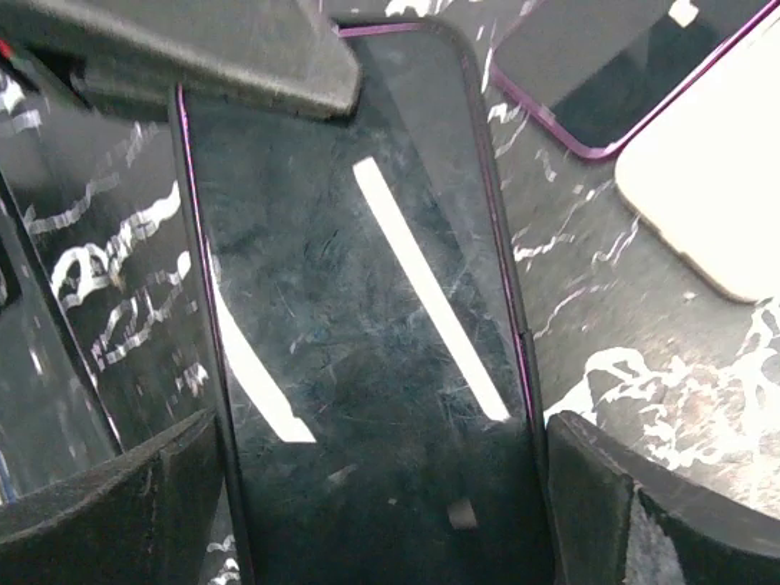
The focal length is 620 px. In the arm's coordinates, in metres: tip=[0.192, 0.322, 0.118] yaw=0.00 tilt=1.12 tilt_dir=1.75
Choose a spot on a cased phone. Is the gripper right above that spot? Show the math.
Cased phone: pixel (370, 314)
Where the gripper would land: (385, 424)
Offset right in the image ≈ 0.004 m
Offset up in the image ≈ 0.022 m
Image right, in the arm's axes = (cos(yaw), sin(yaw)) = (cos(0.00), sin(0.00)) = (1.000, 0.000)
Image up, in the arm's axes = (-sin(yaw), cos(yaw)) = (0.000, 1.000)
Move = offset right · image right + offset up · image up = 0.004 · (1.000, 0.000) + 0.022 · (0.000, 1.000) = (0.004, 0.022) m
New position = tip + move = (0.192, 0.322) + (0.004, 0.022) = (0.196, 0.344) m
Distance to move = √(0.004² + 0.022²) = 0.022 m
Lined up (within 0.02 m)? 0.022 ≥ 0.02, so no
